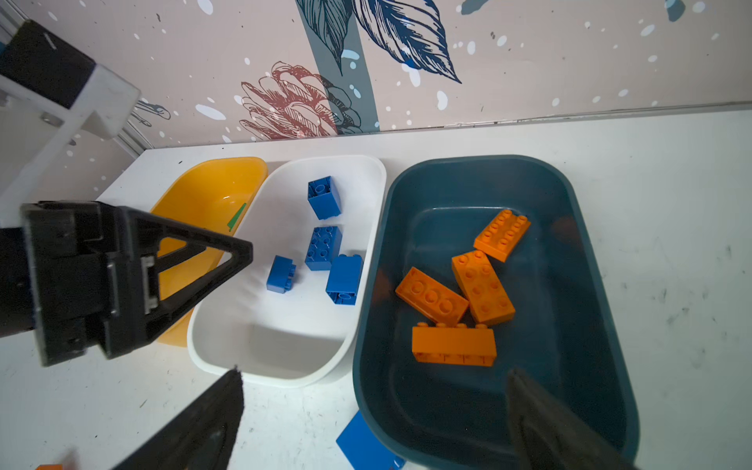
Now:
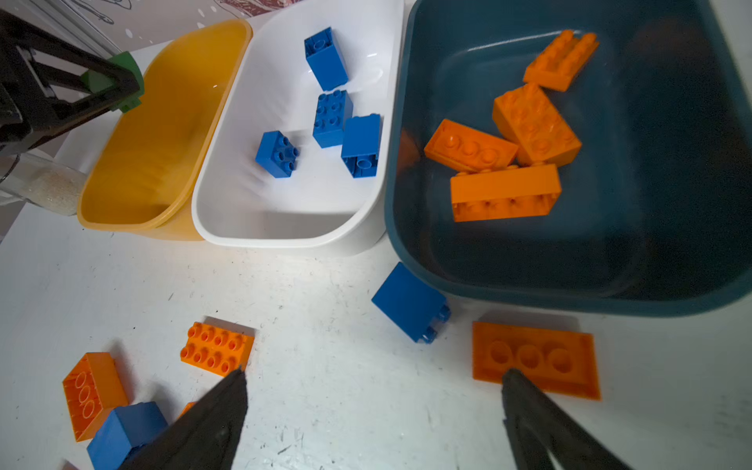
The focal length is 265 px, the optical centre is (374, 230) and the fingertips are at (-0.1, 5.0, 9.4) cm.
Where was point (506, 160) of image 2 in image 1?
[460, 312]
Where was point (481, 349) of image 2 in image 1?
out of view
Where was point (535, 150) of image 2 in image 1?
[480, 310]
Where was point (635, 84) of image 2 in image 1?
[553, 265]
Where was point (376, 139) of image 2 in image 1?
[356, 281]
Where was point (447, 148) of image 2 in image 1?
[414, 292]
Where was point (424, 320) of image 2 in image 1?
out of view
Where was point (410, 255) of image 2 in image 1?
[369, 411]
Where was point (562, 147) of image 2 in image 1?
[500, 311]
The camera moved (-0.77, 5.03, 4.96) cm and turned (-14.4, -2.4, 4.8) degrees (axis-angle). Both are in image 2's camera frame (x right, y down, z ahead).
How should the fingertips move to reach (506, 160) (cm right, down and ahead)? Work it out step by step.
Match in image 1: (460, 312)
Lens distortion: small, but non-square pixels can throw off triangulation
Depth by eye ≈ 19.8 cm
Right of the camera ≈ 9.9 cm
Down from the camera ≈ -5.0 cm
Offset = (right, down, depth) − fingertips = (9.9, -5.0, 19.8) − (-0.1, 5.0, 9.4) = (10.0, -10.0, 10.4) cm
Would closing now pinch that exact spot? no
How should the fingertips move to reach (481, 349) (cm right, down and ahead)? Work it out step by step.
Match in image 1: out of view, so can't triangulate
Depth by eye ≈ 16.4 cm
Right of the camera ≈ 6.6 cm
Down from the camera ≈ 6.9 cm
Offset = (right, down, depth) − fingertips = (6.6, 6.9, 16.4) − (-0.1, 5.0, 9.4) = (6.7, 1.9, 7.0) cm
Would closing now pinch that exact spot? no
